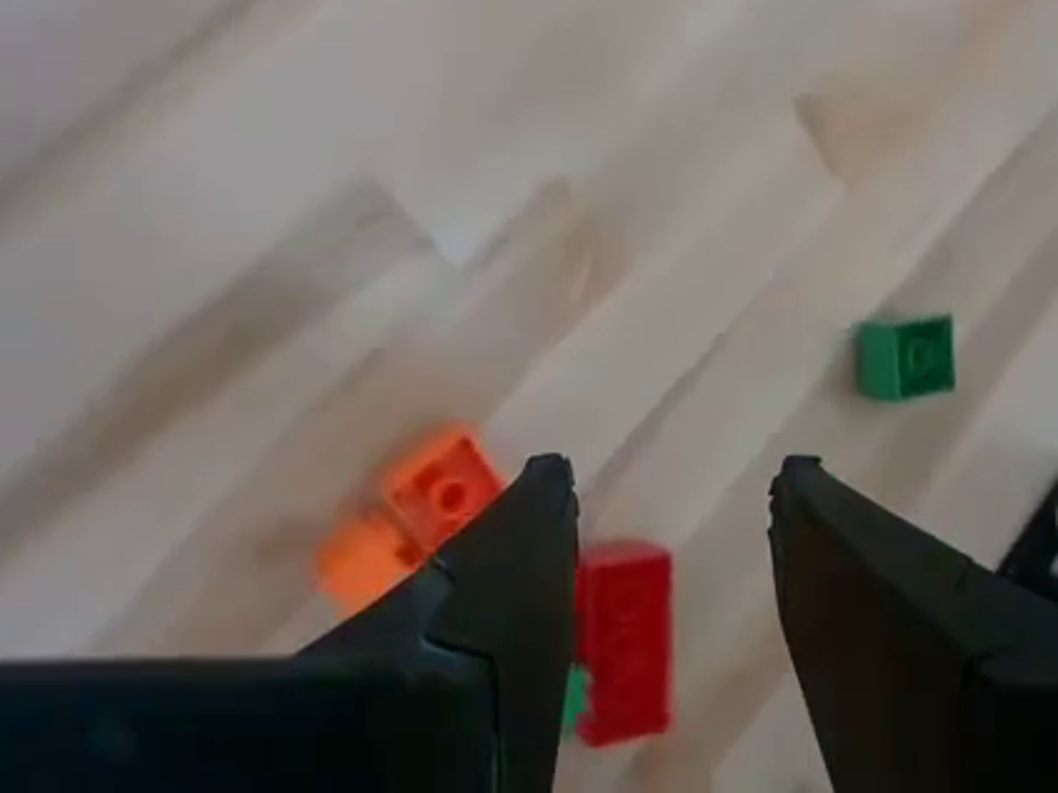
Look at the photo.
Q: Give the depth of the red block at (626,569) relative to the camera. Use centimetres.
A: Maybe 27.6cm.
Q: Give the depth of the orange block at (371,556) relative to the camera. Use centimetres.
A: Maybe 23.1cm.
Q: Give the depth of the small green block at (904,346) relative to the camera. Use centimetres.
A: Maybe 32.4cm.
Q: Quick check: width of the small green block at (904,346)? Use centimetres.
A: Around 3.9cm, I'd say.
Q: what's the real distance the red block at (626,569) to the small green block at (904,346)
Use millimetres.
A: That's roughly 144mm.
